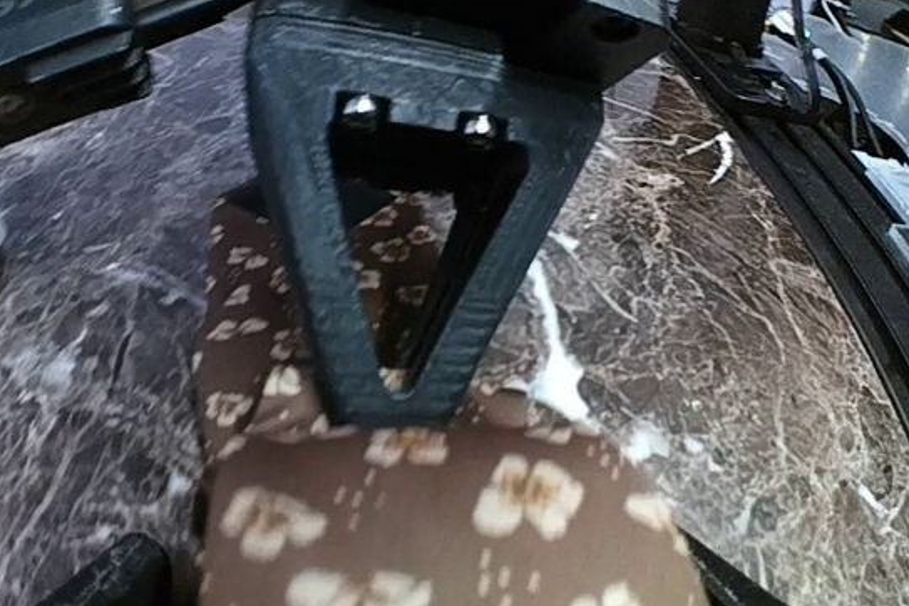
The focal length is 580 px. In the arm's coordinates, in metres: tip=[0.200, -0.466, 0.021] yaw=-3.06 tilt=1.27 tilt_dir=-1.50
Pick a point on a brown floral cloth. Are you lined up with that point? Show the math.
Brown floral cloth: pixel (494, 538)
Where the gripper would land, going straight down: (400, 588)
Offset right in the image ≈ 0.008 m
Offset up in the image ≈ -0.012 m, after correcting for the viewing angle (in raw pixels, the point is above the landing spot)
Image right, in the arm's axes = (cos(yaw), sin(yaw)) = (cos(-3.06), sin(-3.06)) = (-0.997, -0.082)
Image up, in the arm's axes = (-sin(yaw), cos(yaw)) = (0.082, -0.997)
Move = offset right × image right + offset up × image up = 0.008 × (-0.997, -0.082) + (-0.012) × (0.082, -0.997) = (-0.009, 0.011) m
Goal = tip + move = (0.200, -0.466) + (-0.009, 0.011) = (0.191, -0.455) m
Length of the move = √((-0.009)² + 0.011²) = 0.014 m
Lined up (within 0.02 m)? 0.014 < 0.02, so yes
